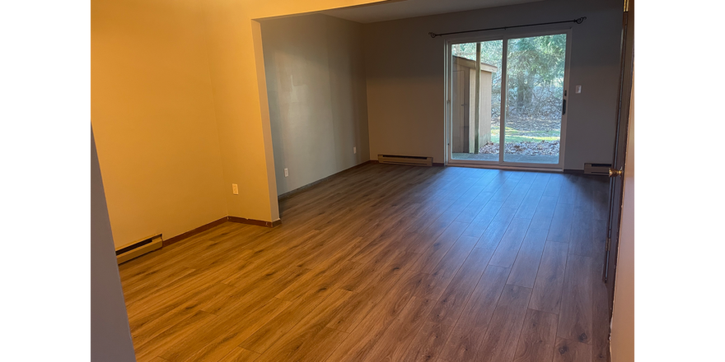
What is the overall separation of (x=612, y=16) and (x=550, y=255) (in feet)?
13.0

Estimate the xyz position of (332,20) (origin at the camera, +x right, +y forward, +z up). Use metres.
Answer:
(-0.46, 6.12, 2.44)

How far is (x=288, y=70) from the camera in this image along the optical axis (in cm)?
522

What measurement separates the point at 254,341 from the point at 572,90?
5.50 m

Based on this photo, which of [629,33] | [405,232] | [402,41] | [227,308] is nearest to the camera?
[629,33]

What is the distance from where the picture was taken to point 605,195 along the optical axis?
4.71 metres

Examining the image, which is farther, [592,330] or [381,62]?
[381,62]

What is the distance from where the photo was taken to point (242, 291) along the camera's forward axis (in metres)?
2.80

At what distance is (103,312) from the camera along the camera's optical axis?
0.57 metres

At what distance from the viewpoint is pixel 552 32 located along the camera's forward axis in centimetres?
577

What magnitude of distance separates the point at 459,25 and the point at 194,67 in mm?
4218

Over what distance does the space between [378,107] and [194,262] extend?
15.6 feet

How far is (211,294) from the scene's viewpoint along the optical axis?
2.79 metres

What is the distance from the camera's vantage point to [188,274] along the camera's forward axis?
312 centimetres

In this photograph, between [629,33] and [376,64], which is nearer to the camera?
[629,33]

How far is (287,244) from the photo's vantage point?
3.65 metres

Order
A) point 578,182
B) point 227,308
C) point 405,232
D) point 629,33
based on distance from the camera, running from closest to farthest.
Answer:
point 629,33 → point 227,308 → point 405,232 → point 578,182

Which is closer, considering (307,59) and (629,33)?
(629,33)

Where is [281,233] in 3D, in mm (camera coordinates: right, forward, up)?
(-798, 3975, -515)

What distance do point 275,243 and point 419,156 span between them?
402 centimetres

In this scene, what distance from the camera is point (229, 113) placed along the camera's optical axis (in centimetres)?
409

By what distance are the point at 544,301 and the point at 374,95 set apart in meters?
5.42

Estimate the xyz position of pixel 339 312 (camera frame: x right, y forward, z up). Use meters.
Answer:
(-0.14, 2.47, -0.80)
